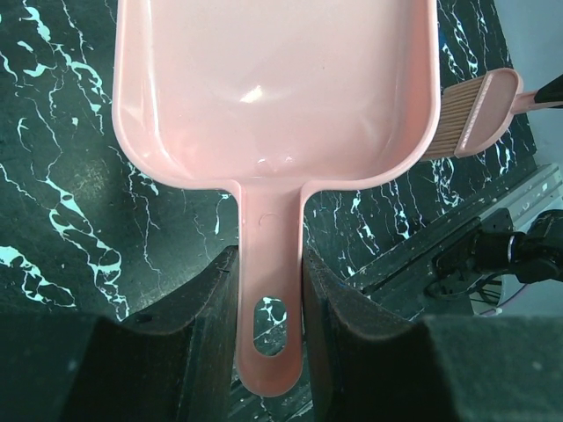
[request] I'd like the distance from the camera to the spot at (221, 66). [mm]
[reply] Roughly 164 mm from the viewpoint.
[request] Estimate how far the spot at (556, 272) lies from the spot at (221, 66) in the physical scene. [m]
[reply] Estimated: 0.460 m.
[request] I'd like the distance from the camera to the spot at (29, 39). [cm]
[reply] 28.1 cm, roughly.
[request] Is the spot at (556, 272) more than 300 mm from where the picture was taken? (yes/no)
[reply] yes
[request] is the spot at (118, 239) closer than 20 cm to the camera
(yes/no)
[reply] no
